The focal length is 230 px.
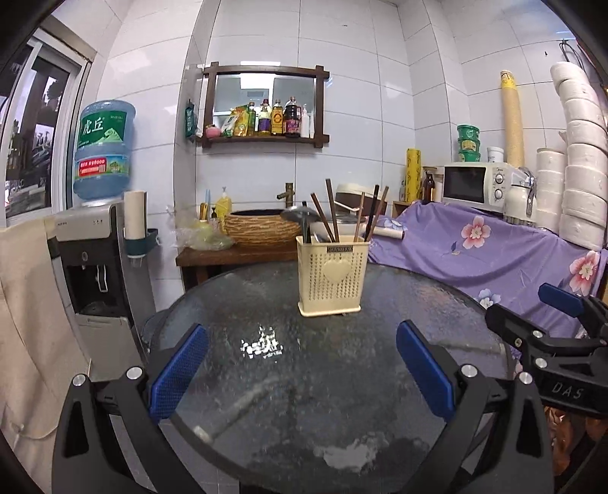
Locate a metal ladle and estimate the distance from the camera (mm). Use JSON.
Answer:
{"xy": [301, 216], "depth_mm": 390}

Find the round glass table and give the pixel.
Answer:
[265,380]

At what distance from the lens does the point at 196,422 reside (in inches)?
8.36

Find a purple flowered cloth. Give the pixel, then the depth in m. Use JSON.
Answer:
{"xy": [494, 258], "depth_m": 0.704}

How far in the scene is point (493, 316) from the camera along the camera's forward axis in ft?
0.370

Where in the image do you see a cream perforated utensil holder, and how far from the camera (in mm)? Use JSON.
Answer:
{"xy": [333, 275], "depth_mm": 467}

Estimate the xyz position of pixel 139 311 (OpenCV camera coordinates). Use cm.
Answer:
(-68.3, 23.0, 77.8)

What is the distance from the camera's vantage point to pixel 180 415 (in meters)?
0.217

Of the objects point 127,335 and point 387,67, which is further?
point 387,67

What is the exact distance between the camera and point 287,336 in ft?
1.374

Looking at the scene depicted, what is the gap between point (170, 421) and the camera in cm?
20.2

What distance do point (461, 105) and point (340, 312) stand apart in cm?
161.9

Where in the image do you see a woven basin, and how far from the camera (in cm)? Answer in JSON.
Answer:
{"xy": [262, 227], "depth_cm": 95.8}

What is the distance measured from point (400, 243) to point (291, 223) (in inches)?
19.82

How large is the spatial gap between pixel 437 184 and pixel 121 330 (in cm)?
176.7

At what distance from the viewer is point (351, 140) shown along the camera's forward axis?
1.365 metres

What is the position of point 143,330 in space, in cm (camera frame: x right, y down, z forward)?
(-66.6, 31.1, 77.1)

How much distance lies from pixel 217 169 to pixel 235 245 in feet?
1.769

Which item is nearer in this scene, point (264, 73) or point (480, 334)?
point (480, 334)

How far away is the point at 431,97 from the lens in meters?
1.163

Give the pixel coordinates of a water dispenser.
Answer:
(95, 258)

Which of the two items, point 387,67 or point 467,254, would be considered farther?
point 387,67

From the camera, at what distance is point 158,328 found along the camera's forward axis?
401mm
